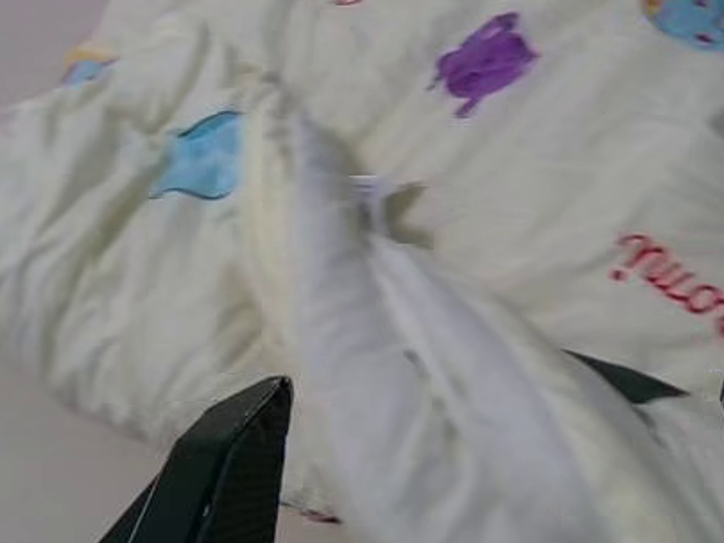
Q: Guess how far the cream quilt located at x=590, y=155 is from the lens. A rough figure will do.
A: 45 cm
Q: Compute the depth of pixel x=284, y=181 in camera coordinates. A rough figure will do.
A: 39 cm
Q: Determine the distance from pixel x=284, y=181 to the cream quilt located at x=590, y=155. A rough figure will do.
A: 19 cm
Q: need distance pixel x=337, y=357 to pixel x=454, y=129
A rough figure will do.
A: 23 cm
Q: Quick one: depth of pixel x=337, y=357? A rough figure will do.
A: 34 cm
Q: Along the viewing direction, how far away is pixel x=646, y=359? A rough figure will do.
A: 35 cm
